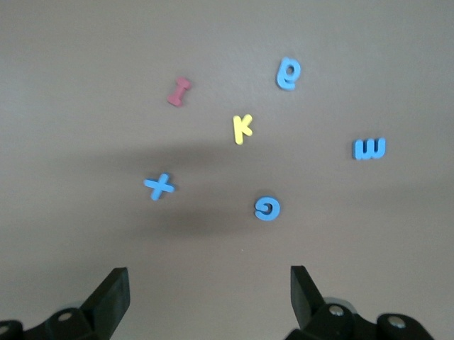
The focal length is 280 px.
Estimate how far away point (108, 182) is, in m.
0.348
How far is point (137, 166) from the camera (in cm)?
34.4
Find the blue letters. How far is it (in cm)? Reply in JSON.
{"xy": [266, 207], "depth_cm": 35.0}
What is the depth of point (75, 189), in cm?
35.1
